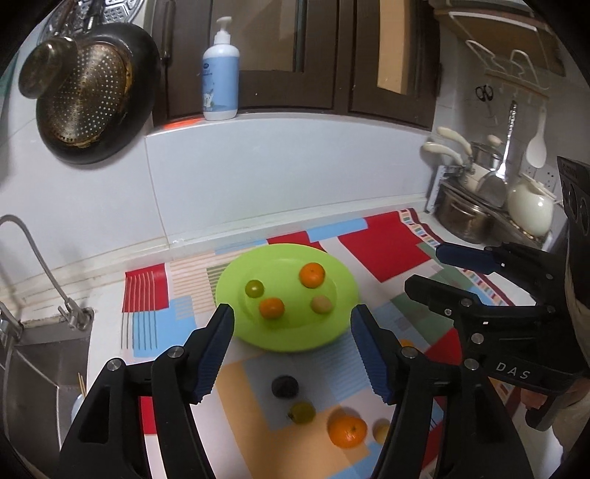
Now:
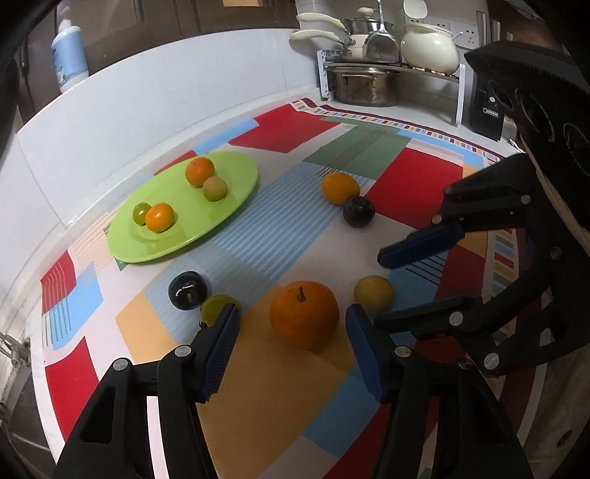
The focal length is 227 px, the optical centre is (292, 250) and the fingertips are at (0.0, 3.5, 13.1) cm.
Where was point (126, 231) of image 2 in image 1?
[234, 294]
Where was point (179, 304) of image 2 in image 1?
[278, 395]
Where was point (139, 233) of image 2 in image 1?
[247, 306]
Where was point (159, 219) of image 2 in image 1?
[272, 311]
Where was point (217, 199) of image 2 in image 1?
[320, 313]
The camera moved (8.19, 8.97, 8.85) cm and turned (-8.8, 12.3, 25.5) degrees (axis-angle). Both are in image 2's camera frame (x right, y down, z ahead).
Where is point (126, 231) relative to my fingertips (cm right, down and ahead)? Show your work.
Match in image 1: (234, 294)
Lens distortion: too large to triangulate
Depth by eye ≈ 22.7 cm
Right of the camera ≈ -20.7 cm
Down from the camera ≈ -2.3 cm
From the fingertips = (right, down, depth) − fingertips = (-20.7, -2.3, 22.7) − (0.0, 3.5, 13.1) = (-20.7, -5.8, 9.6) cm
If I closed now, would that point be between the fingertips? no
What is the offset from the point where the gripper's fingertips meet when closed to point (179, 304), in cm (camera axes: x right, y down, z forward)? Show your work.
Match in image 1: (278, 395)
Lens distortion: too large to triangulate
Depth by eye ≈ 14.5 cm
Right of the camera ≈ -8.1 cm
Down from the camera ≈ 3.9 cm
From the fingertips = (right, down, depth) − fingertips = (-8.1, 3.9, 14.5) − (0.0, 3.5, 13.1) = (-8.1, 0.4, 1.4) cm
If I closed now, would that point be between the fingertips? no
